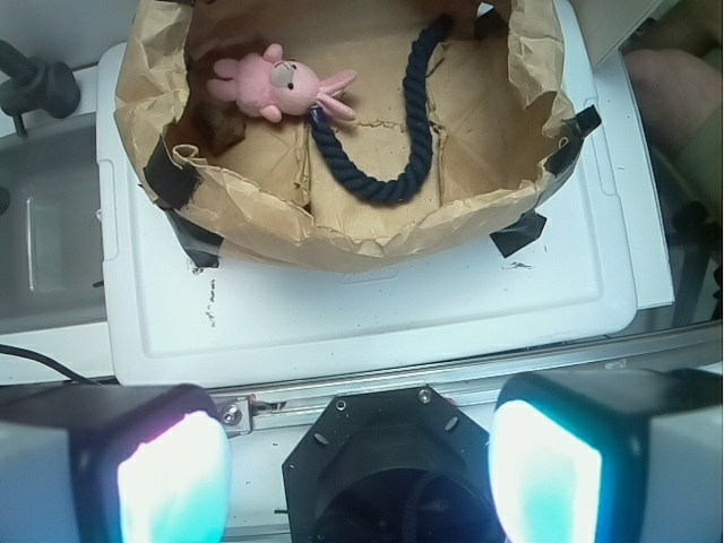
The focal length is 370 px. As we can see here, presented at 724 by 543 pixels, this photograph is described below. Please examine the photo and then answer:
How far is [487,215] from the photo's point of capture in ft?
0.537

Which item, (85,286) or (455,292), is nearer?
(455,292)

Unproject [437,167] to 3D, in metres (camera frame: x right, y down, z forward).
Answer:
(0.073, -0.086, 0.292)

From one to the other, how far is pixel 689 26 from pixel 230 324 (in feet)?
2.366

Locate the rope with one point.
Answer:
(390, 188)

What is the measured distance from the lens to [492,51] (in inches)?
11.19

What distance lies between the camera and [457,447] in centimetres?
25.9

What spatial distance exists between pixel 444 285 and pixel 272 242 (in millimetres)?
159

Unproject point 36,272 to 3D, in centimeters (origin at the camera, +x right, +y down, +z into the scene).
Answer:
(-32.0, -0.5, 36.6)

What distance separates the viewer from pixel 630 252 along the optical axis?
0.283 meters

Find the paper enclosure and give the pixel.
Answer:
[339,233]

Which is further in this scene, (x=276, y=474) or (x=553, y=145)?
(x=276, y=474)

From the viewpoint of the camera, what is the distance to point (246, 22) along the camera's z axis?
0.902 ft

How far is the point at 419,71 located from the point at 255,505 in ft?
1.219

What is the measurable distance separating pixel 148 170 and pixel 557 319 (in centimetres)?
28.9

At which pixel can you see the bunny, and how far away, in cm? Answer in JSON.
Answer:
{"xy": [276, 84], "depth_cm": 26.2}

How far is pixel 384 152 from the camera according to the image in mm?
298

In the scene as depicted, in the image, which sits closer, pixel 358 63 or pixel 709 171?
pixel 358 63

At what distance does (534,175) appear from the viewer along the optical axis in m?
0.165

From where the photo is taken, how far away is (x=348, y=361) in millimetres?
284
